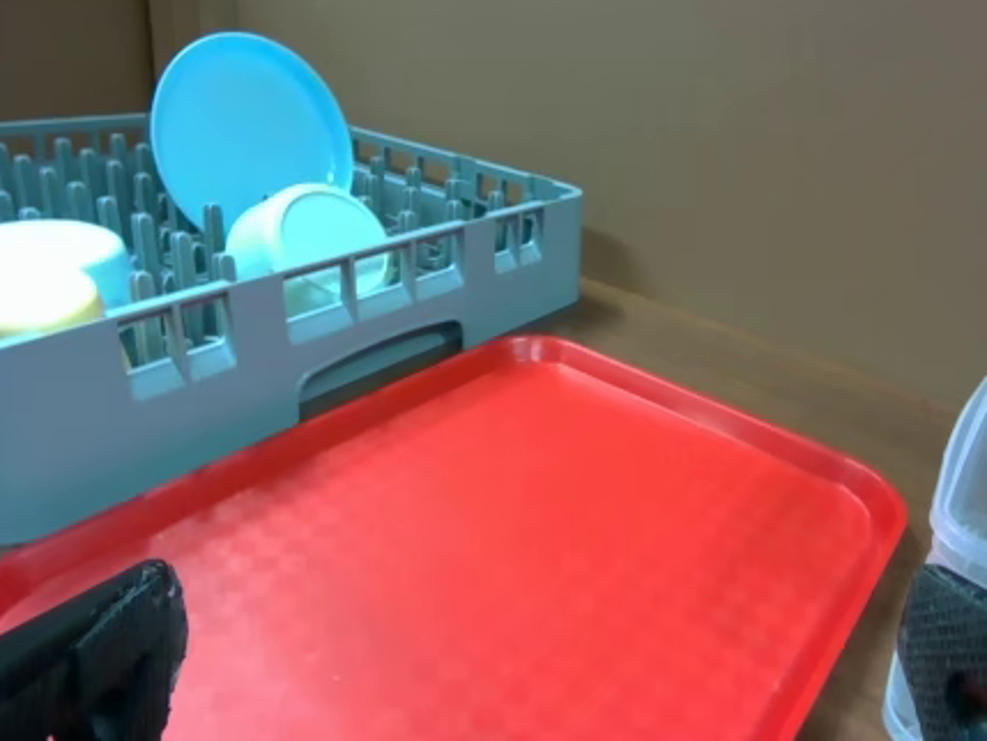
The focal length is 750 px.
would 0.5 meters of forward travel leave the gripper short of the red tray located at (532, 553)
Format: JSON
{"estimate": false}
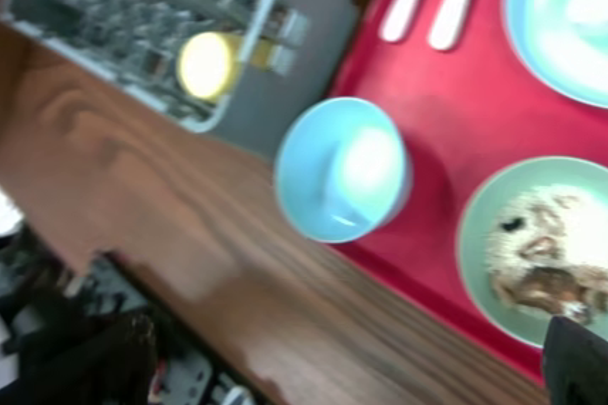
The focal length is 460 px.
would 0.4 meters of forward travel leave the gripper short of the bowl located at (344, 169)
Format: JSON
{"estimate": false}
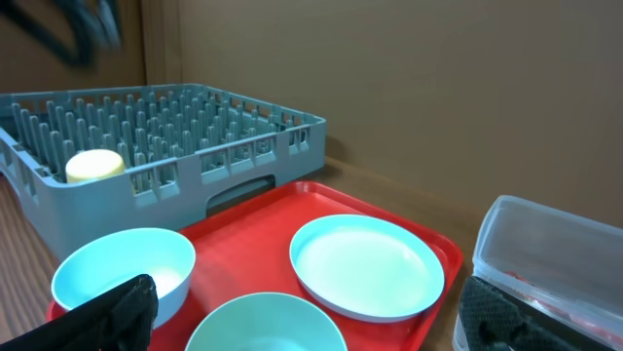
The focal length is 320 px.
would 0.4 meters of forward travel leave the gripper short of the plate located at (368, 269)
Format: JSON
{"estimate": false}
